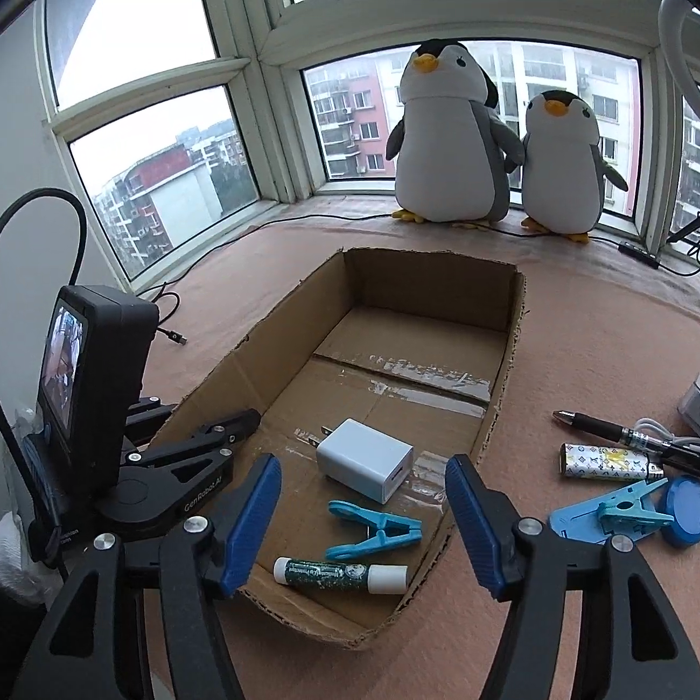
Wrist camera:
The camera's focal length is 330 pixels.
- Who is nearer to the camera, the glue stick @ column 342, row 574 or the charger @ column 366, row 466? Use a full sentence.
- Between the glue stick @ column 342, row 574 and the charger @ column 366, row 466, the lens is nearest to the glue stick.
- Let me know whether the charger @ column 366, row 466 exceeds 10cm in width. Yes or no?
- No.
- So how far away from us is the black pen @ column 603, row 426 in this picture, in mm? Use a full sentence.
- The z-distance from the camera to the black pen @ column 603, row 426 is 180mm.
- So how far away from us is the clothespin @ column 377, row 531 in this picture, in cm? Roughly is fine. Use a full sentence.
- The distance from the camera to the clothespin @ column 377, row 531 is 16cm.
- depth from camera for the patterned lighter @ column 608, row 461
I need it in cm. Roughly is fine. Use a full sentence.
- The estimated depth of the patterned lighter @ column 608, row 461 from the camera is 16cm.
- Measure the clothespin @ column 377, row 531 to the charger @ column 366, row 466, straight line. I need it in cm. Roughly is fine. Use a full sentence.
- The clothespin @ column 377, row 531 and the charger @ column 366, row 466 are 4cm apart.
